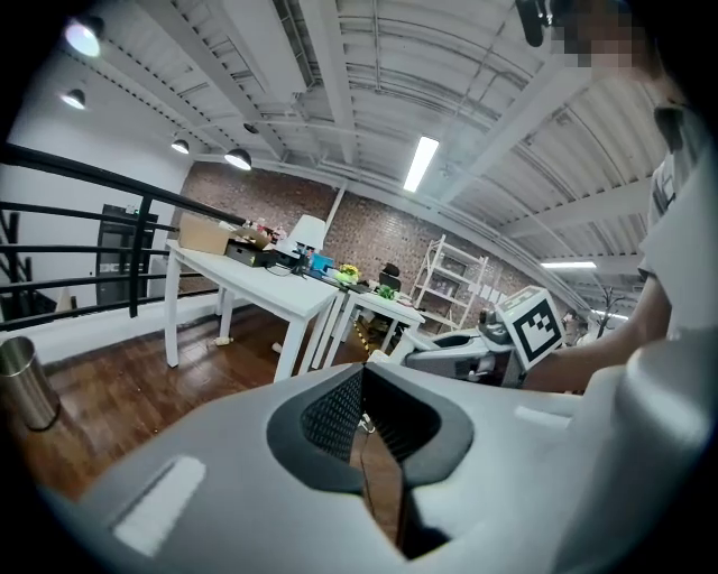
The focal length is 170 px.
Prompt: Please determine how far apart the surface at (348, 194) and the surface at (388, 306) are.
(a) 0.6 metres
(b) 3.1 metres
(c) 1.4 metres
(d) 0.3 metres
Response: (b)

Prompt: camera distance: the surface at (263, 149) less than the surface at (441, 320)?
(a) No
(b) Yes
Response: (a)

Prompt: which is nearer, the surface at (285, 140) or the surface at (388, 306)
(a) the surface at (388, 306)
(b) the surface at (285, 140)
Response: (a)

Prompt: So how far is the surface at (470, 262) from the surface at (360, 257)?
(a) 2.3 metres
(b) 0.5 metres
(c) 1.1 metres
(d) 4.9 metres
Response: (a)

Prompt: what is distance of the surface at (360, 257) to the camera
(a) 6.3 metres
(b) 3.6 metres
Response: (b)

